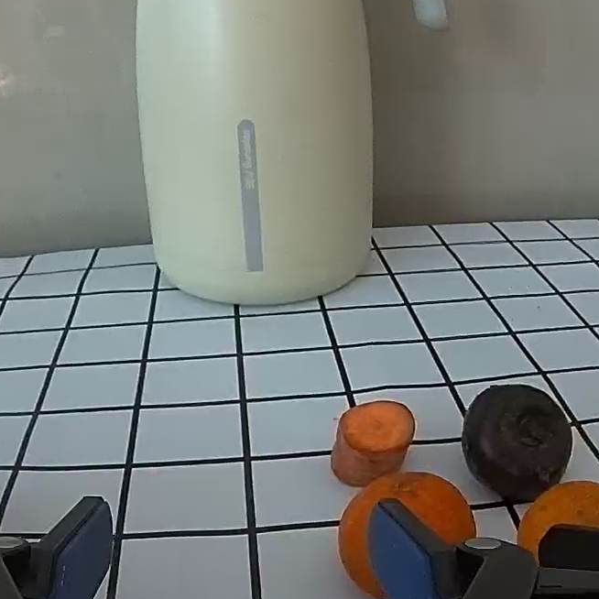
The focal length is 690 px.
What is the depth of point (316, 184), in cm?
34.4
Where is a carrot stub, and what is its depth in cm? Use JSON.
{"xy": [375, 431], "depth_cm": 23.8}
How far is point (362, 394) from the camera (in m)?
0.297
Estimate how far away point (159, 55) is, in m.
0.326
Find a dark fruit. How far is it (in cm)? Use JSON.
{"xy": [517, 435], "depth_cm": 22.4}
